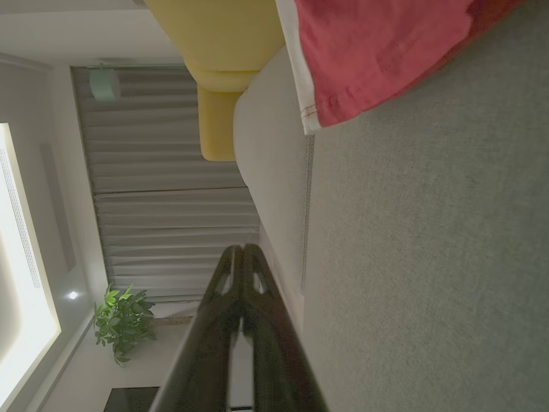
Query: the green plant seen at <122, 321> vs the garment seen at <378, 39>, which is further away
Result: The green plant.
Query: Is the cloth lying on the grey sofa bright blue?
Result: No, the cloth is red with a white edge.
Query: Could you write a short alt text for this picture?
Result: A sideways view of a living room, with a dark gripper beside a grey sofa holding a red and white cloth and a yellow cushion.
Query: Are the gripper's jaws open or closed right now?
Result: Closed, tips together
